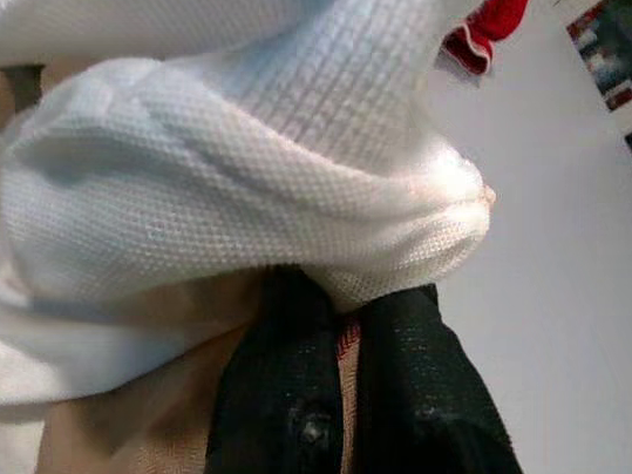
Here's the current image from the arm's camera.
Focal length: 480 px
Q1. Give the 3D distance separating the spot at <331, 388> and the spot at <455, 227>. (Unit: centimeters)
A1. From the spot at <331, 388> to the spot at <455, 227> it is 3.1 centimeters.

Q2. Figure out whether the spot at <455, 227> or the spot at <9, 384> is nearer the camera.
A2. In this photo, of the spot at <9, 384> and the spot at <455, 227>, the one closer to the camera is the spot at <455, 227>.

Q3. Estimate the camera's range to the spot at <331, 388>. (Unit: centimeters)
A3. In this image, the depth of the spot at <331, 388> is roughly 6.1 centimeters.

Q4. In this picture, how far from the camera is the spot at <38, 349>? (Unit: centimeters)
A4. The camera sees the spot at <38, 349> at a depth of 10.7 centimeters.

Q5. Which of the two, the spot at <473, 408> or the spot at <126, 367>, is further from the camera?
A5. Between the spot at <473, 408> and the spot at <126, 367>, the more distant from the lens is the spot at <126, 367>.

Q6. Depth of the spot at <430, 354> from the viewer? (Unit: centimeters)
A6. The camera's distance to the spot at <430, 354> comes out to 6.5 centimeters.

